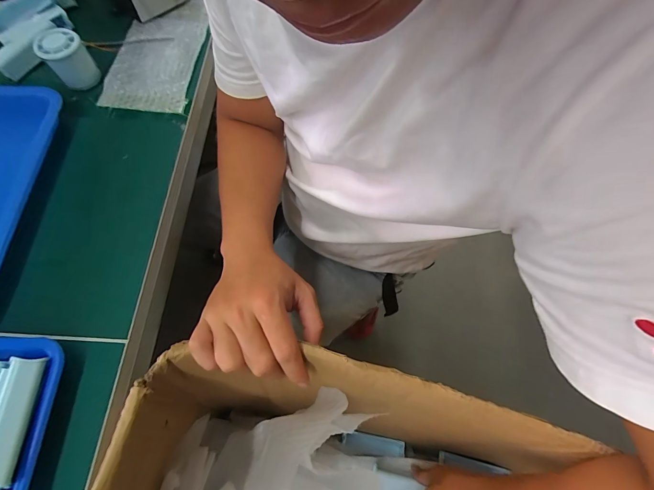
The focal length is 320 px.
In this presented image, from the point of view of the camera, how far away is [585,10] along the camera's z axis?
0.11m

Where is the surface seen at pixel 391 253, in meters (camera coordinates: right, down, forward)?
(0.087, 0.012, 0.432)

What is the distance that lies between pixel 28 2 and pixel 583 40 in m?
0.79

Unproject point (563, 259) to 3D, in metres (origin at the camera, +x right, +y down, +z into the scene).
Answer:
(0.111, 0.007, 0.150)

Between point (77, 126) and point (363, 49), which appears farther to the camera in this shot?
point (77, 126)

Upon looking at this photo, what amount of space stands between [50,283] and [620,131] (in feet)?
1.65

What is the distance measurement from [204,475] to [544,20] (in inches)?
16.63

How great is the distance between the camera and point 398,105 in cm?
19.2

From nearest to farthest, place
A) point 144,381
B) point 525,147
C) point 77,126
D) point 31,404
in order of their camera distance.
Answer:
1. point 525,147
2. point 144,381
3. point 31,404
4. point 77,126

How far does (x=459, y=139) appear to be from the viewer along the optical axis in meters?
0.17

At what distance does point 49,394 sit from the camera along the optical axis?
297 mm

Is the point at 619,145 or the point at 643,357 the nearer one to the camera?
the point at 619,145

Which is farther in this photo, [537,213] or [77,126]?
[77,126]

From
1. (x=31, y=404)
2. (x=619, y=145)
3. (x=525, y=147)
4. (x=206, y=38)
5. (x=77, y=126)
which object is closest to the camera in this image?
(x=619, y=145)

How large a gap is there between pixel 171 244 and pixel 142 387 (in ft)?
0.74

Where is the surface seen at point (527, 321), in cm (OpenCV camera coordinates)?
(66.2, 25.4, 105.6)

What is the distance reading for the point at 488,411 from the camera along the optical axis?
0.25 m

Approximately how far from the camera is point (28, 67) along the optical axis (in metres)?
0.49

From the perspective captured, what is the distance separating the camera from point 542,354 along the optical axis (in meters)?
0.97

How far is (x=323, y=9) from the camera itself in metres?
0.09

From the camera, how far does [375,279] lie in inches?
20.70

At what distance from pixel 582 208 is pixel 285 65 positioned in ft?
0.75

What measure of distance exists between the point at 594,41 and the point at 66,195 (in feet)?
1.70
